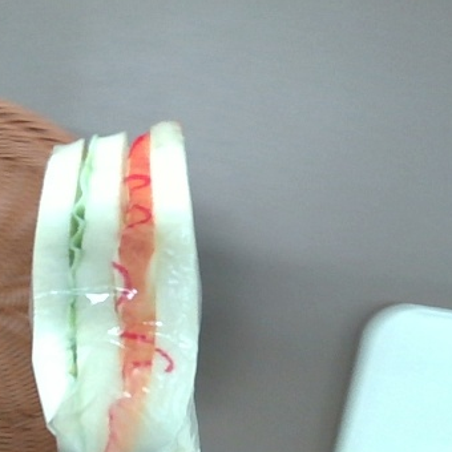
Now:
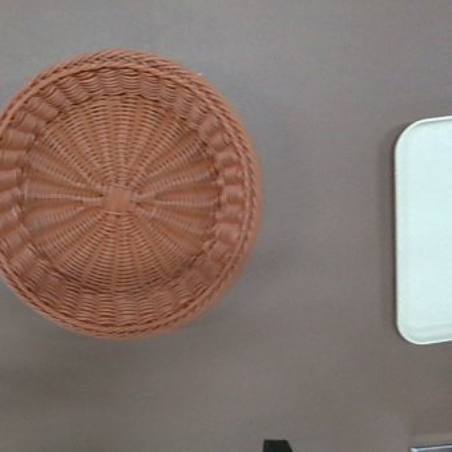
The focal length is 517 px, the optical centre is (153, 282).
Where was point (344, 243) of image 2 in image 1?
[269, 433]
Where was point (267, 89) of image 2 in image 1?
[215, 206]
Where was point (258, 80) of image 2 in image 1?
[205, 190]
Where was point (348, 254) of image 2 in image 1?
[271, 448]
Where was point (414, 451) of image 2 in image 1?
out of view
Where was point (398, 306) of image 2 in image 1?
out of view
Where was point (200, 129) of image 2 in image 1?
hidden
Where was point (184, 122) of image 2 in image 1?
hidden
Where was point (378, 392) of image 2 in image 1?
out of view
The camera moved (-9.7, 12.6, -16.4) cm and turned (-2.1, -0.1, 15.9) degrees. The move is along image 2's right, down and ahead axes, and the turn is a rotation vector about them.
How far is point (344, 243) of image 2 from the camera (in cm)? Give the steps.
Same point in image 1: (269, 433)
Lens distortion: small
With the camera's turn undone = (269, 433) rotated by (2.1, 0.1, -15.9) degrees = (303, 376)
Parallax in y = 376 - 243 = 133 px
Pixels from centre = 376 - 282 = 94 px
Depth = (focal length · move down - pixels from centre · move ahead) / parallax = (517 · 12.6 - 94 · (-16.4)) / 133 = (6514.2 - (-1541.6)) / 133 = 8055.8 / 133 = 60.6 cm
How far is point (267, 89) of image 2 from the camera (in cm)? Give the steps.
Same point in image 1: (215, 206)
Lens distortion: small
With the camera's turn undone = (215, 206) rotated by (2.1, 0.1, -15.9) degrees = (190, 172)
Parallax in y = 172 - 89 = 83 px
Pixels from centre = 172 - 282 = -110 px
Depth = (focal length · move down - pixels from centre · move ahead) / parallax = (517 · 12.6 - (-110) · (-16.4)) / 83 = (6514.2 - 1804) / 83 = 4710.2 / 83 = 56.7 cm
